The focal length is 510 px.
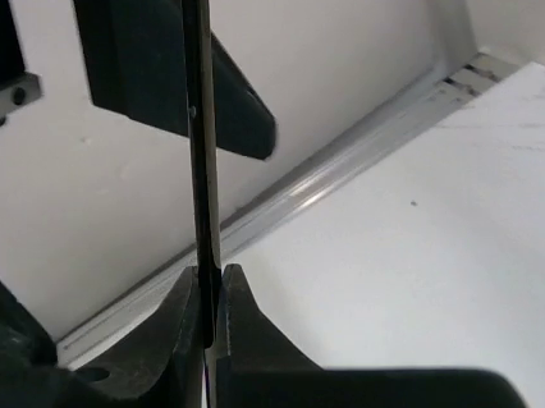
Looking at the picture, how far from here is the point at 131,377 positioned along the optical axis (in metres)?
0.069

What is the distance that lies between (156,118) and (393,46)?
0.573 m

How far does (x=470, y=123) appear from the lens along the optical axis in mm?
550

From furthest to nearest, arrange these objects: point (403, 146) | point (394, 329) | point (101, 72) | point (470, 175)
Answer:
point (403, 146)
point (470, 175)
point (394, 329)
point (101, 72)

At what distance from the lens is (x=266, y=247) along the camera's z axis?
55.9 cm

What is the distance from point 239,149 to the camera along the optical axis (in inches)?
6.27

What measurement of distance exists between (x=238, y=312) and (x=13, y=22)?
0.133 m

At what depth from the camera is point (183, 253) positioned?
2.294ft

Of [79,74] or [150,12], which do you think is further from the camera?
[79,74]

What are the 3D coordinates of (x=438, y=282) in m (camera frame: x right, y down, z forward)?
(0.140, 0.066, 0.438)

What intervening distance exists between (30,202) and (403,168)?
0.430m

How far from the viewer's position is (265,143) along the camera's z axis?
15.6 centimetres

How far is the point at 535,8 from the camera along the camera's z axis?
517 mm

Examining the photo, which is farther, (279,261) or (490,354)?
(279,261)

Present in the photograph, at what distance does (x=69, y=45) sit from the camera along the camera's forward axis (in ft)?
1.679

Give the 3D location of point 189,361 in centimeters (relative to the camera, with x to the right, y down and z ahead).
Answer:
(-1.4, 2.6, 8.3)

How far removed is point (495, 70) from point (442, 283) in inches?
11.96

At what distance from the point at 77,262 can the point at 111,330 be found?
0.356 feet

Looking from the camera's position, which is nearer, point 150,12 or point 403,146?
point 150,12

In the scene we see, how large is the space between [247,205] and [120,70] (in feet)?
1.784

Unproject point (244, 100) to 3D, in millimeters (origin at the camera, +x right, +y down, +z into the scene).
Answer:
(-8, -31, 150)

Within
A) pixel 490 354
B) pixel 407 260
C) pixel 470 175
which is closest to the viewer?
pixel 490 354

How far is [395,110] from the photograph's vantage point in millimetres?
651
